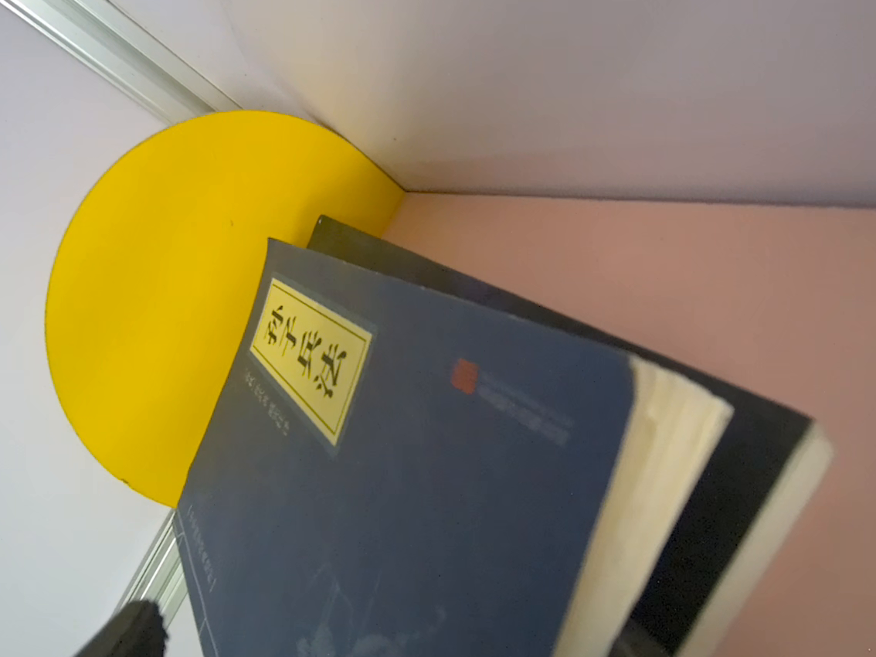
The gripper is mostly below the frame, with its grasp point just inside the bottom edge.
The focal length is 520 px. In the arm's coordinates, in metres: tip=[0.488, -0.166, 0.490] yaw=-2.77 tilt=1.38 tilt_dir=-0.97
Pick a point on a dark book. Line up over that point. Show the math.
Dark book: at (444, 472)
Going straight down, the gripper lands at: (385, 632)
Gap right in the image ~ 0.023 m
Gap up in the image ~ 0.018 m
Image right, in the arm's axes = (cos(yaw), sin(yaw)) = (cos(-2.77), sin(-2.77)) = (-0.932, -0.363)
Image up, in the arm's axes = (-sin(yaw), cos(yaw)) = (0.363, -0.932)
Move = gap right * image right + gap up * image up = 0.023 * (-0.932, -0.363) + 0.018 * (0.363, -0.932) = (-0.015, -0.025) m
Goal = tip + move = (0.488, -0.166) + (-0.015, -0.025) = (0.473, -0.191) m
Length of the move = sqrt((-0.015)**2 + (-0.025)**2) = 0.029 m
Lined up before the move (within 0.02 m)? 0.029 >= 0.02, so no
